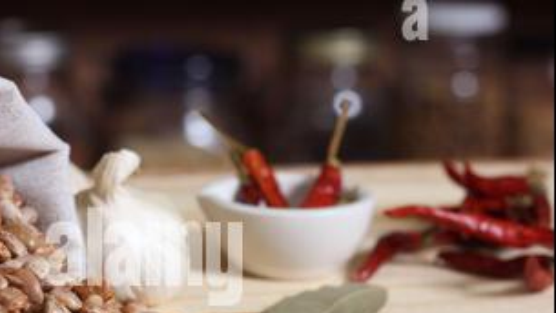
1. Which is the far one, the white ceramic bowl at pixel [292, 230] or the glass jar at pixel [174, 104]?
Probably the glass jar.
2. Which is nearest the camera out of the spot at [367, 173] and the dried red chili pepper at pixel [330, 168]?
It's the dried red chili pepper at pixel [330, 168].
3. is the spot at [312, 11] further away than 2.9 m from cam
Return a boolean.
False
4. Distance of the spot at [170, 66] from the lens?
Somewhere near 1.115 m.
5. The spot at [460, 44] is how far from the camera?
About 1.174 m.
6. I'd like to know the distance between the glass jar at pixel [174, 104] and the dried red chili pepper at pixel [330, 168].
I'd say 0.229 m.
